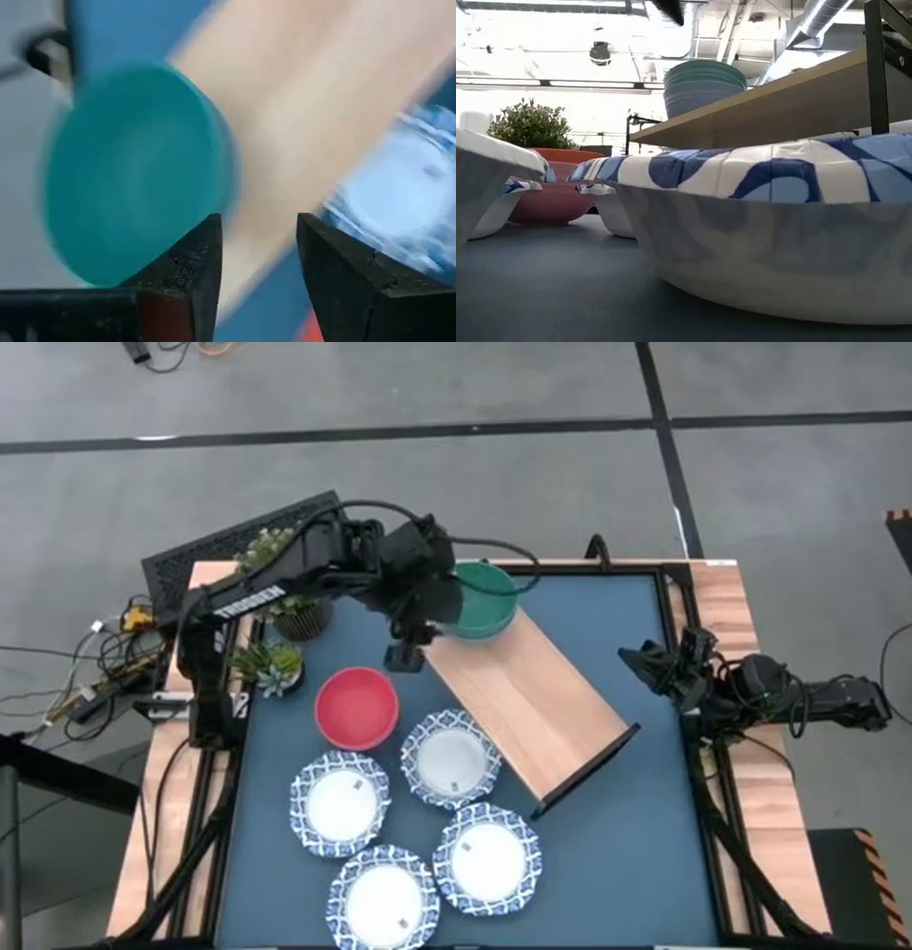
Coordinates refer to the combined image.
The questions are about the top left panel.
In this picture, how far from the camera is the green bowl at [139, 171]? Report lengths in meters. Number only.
0.276
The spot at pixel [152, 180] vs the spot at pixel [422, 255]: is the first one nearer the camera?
Yep.
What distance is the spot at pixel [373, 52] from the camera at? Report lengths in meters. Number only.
0.260
